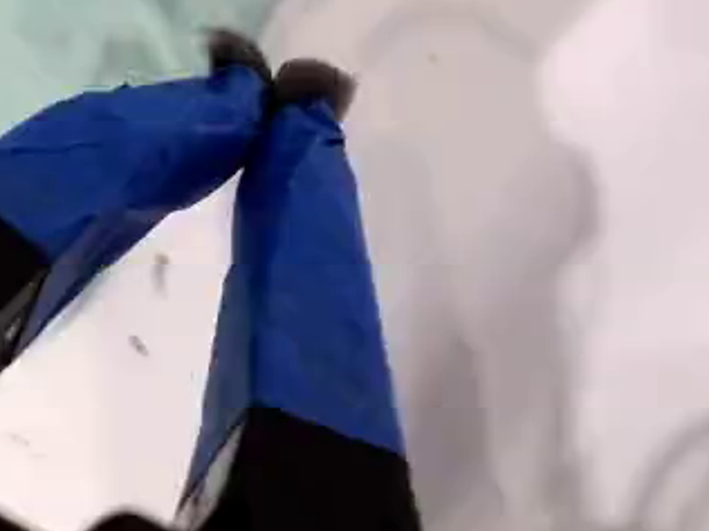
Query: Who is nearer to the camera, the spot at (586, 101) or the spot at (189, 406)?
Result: The spot at (586, 101).
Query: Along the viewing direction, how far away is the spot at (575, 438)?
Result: 205mm.
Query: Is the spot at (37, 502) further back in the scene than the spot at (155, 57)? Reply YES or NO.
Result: YES.
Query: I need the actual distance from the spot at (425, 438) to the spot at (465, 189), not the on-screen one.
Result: 49mm.
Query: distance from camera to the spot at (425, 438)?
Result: 215mm.
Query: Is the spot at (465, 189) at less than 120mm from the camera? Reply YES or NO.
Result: NO.
